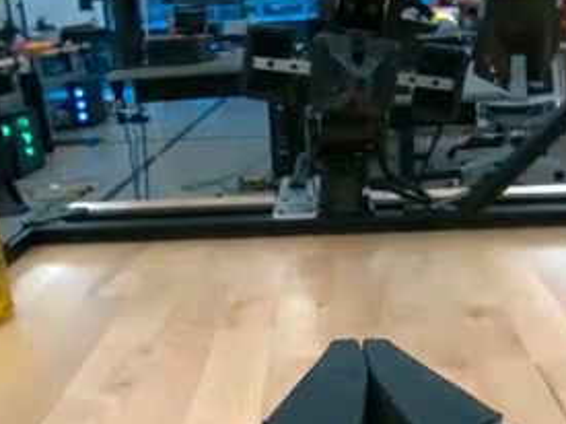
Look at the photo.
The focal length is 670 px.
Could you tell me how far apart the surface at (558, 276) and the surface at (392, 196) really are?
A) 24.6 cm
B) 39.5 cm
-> A
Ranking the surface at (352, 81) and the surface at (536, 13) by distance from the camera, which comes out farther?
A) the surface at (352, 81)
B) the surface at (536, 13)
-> B
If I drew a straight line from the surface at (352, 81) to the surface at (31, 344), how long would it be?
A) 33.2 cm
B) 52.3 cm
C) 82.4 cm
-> A
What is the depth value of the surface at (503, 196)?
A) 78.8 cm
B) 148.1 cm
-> A
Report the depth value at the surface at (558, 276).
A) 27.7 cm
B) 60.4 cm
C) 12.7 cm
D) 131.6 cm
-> B
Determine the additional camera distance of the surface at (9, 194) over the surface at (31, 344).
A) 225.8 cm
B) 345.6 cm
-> B
